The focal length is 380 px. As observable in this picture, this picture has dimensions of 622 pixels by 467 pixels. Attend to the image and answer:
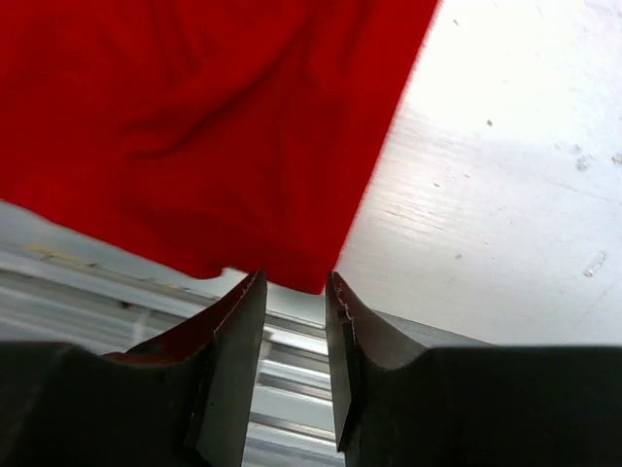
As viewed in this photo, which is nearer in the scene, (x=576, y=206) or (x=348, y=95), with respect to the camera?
(x=348, y=95)

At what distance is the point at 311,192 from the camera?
0.167 metres

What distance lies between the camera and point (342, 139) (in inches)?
6.29

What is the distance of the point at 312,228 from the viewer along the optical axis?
0.173 m

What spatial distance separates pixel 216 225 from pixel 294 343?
8.0 cm

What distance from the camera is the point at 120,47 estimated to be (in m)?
0.151

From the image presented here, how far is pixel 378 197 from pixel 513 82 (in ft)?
0.244

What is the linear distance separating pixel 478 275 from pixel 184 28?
0.565ft

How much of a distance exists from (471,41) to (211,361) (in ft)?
0.520

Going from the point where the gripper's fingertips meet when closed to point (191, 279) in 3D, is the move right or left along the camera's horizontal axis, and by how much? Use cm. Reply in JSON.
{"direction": "left", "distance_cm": 5.7}

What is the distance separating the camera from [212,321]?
0.093 metres

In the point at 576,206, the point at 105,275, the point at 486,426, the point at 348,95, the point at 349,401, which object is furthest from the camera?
the point at 105,275

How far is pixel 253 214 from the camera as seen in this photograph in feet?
0.565

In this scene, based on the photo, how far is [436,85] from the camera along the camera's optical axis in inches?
6.34

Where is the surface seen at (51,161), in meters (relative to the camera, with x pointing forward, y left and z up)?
(0.167, 0.115, 0.034)

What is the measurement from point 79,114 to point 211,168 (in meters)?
0.060

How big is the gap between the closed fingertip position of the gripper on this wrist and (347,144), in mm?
61

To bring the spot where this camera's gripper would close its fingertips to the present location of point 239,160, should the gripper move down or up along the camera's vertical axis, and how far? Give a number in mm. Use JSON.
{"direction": "up", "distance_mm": 51}

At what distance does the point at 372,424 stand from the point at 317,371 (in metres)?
0.161

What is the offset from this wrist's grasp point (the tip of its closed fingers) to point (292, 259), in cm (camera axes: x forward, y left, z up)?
(3.0, 0.3, 0.7)

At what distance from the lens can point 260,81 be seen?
15.5cm

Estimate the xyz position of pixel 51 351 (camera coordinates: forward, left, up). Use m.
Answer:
(0.033, 0.023, -0.010)

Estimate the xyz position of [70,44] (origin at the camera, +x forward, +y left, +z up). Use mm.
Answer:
(151, 97, 78)

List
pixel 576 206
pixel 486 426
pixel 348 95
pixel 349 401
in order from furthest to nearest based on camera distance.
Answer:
pixel 576 206, pixel 348 95, pixel 349 401, pixel 486 426

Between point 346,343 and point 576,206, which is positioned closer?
point 346,343

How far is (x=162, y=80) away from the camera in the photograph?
0.154 metres

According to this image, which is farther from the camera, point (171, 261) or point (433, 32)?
point (171, 261)
